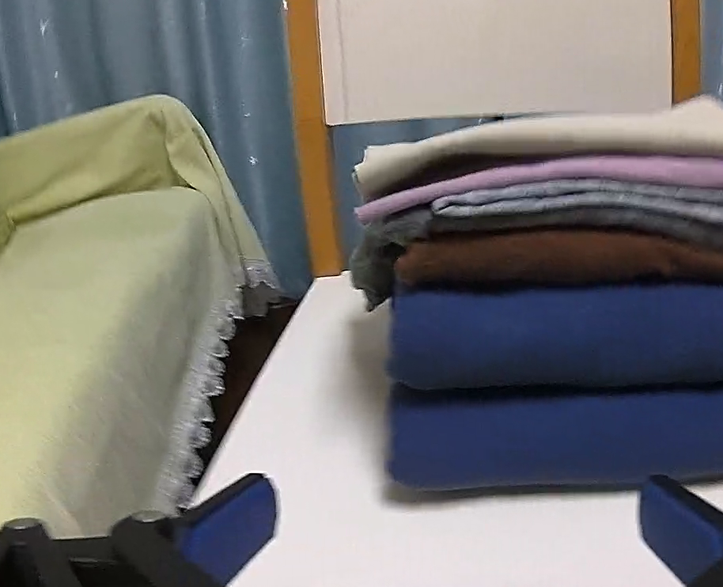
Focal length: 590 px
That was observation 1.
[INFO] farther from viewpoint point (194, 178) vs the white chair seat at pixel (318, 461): Point (194, 178).
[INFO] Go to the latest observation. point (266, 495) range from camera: 126 millimetres.
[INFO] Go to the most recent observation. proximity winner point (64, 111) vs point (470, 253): Point (470, 253).
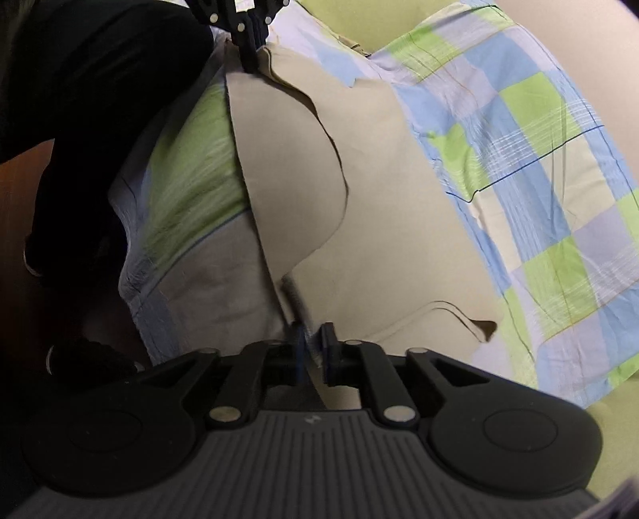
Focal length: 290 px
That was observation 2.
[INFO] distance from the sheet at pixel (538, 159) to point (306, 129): 556 millimetres.
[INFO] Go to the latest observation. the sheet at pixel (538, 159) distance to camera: 474 millimetres.
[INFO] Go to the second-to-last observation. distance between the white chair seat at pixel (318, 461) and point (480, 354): 145 millimetres.
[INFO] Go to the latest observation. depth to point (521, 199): 498 millimetres.
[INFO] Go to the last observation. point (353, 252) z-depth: 187 millimetres.
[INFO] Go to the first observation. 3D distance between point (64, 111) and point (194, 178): 420 millimetres.
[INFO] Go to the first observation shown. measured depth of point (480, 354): 233 millimetres.
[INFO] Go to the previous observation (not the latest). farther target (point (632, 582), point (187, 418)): Point (187, 418).
